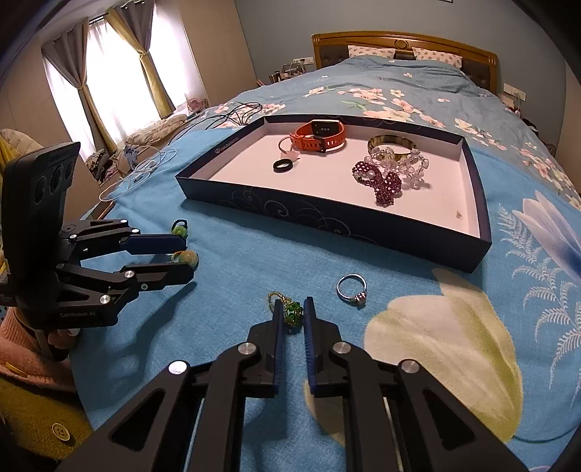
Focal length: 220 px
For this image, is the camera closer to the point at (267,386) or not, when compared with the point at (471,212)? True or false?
true
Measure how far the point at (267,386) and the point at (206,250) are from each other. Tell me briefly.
Estimated: 5 inches.
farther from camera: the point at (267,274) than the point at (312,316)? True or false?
true
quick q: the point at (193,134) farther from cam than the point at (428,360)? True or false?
true
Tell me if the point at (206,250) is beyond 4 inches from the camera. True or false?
true
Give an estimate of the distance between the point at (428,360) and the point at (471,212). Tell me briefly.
5 inches or so.
